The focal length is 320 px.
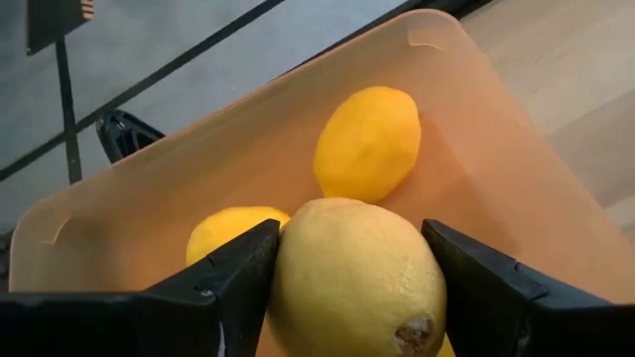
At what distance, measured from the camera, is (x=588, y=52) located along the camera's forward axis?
0.616ft

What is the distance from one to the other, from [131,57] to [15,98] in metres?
0.81

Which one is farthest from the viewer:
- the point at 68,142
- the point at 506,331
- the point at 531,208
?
the point at 68,142

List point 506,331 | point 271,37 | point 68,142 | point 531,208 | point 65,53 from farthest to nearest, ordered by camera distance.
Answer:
point 65,53, point 68,142, point 271,37, point 531,208, point 506,331

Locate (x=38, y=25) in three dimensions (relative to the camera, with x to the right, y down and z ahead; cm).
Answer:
(-182.1, -101.0, 205.8)

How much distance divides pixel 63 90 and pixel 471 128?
2.21 metres

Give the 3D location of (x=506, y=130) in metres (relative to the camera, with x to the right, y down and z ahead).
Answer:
(0.109, -0.030, 0.186)

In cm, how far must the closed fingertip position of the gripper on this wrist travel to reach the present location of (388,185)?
6.1

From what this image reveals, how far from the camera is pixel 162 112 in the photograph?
1.49 meters

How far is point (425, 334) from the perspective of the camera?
7.6cm

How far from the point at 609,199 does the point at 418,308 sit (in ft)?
0.49

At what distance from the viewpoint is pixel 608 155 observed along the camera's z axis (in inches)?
6.60

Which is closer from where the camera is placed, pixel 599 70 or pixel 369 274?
pixel 369 274

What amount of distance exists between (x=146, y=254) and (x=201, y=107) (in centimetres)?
131.8

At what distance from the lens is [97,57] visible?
1.78 m

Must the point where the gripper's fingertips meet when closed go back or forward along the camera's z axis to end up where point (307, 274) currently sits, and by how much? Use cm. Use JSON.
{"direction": "back", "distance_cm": 2.5}

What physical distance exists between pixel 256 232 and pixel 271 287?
0.02m

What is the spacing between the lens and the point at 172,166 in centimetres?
19.5

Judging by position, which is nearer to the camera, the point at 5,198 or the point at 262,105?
the point at 262,105

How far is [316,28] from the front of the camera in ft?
4.54

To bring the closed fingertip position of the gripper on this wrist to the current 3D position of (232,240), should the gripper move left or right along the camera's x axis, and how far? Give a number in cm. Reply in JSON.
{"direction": "left", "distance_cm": 3.4}

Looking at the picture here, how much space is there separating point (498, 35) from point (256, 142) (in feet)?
0.56

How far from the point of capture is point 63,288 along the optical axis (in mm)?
190

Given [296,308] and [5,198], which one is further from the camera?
[5,198]

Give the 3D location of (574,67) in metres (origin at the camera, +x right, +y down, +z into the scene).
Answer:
(0.150, -0.067, 0.187)

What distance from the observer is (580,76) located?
0.18 meters

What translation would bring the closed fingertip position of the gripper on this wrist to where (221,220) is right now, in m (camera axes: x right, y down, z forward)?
(-0.062, 0.001, 0.058)
